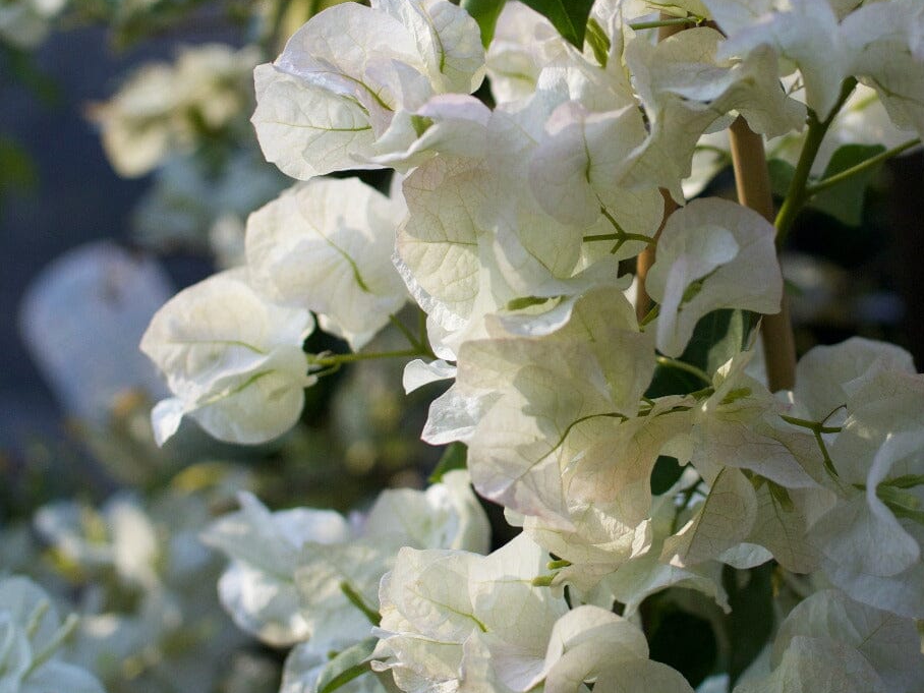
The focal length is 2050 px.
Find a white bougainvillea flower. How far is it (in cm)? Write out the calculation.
Location: (362, 81)
Edge pixels: (261, 145), (468, 15)
Apparent size = √((468 − 261)² + (145 − 15)²) = 244 px
Real size ≈ 5.0 cm
Depth = focal length × real size / apparent size = 2050 × 5.0 / 244 = 42.0 cm
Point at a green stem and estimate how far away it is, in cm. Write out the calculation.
Location: (806, 164)
Edge pixels: (775, 244), (845, 78)
Apparent size = √((845 − 775)² + (244 − 78)²) = 180 px
Real size ≈ 3.9 cm
Depth = focal length × real size / apparent size = 2050 × 3.9 / 180 = 44.4 cm
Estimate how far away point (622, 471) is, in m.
0.42
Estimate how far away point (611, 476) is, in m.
0.42
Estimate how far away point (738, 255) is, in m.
0.41
